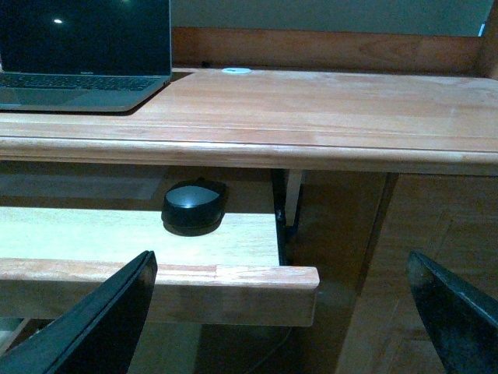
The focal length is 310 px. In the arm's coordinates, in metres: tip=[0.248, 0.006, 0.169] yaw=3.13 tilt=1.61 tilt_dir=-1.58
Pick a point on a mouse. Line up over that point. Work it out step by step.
Mouse: at (195, 206)
Spot straight below the gripper: (272, 347)
Error right in the image ≈ -0.062 m
Error up in the image ≈ 0.177 m
Image right, in the arm's axes = (cos(yaw), sin(yaw)) = (cos(3.13), sin(3.13)) = (-1.000, 0.012)
Image up, in the arm's axes = (-sin(yaw), cos(yaw)) = (-0.012, -1.000)
Move = error right × image right + error up × image up = -0.062 × (-1.000, 0.012) + 0.177 × (-0.012, -1.000) = (0.060, -0.178) m
Goal = tip + move = (0.248, 0.006) + (0.060, -0.178) = (0.308, -0.172) m
Distance to move = √(0.060² + (-0.178)²) = 0.188 m
Lined up before moving (within 0.02 m)? 0.188 ≥ 0.02, so no
